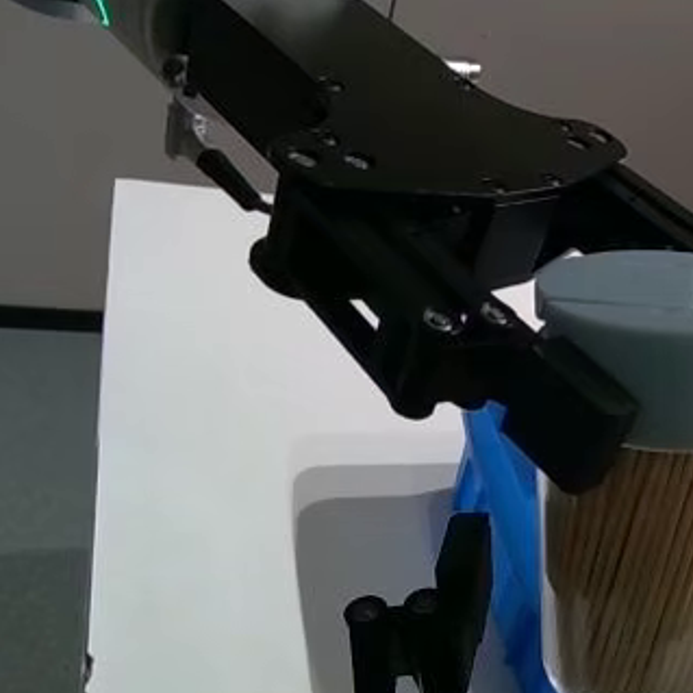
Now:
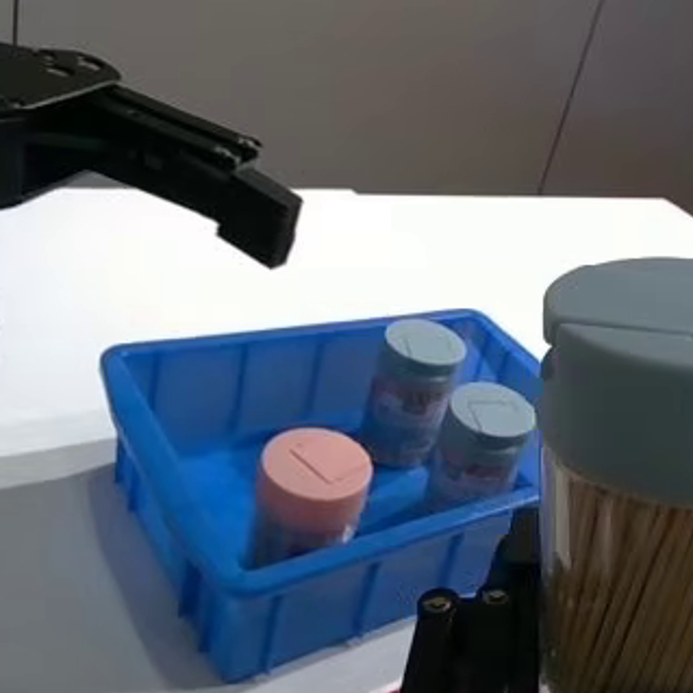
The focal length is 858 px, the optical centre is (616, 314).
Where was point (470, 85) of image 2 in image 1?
out of view
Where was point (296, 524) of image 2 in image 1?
hidden
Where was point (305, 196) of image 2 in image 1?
hidden
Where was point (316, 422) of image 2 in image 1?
hidden
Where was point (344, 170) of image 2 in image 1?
hidden
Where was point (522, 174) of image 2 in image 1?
out of view
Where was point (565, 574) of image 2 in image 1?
on the gripper
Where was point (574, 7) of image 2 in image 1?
out of view
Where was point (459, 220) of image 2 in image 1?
out of view
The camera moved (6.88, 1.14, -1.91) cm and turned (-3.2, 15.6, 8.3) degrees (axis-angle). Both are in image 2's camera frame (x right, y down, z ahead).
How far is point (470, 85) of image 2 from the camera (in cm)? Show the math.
In image 1: out of view, so can't triangulate
Depth ≈ 170.0 cm
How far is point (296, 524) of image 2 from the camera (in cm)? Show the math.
In image 1: hidden, so can't triangulate
Depth ≈ 37.8 cm
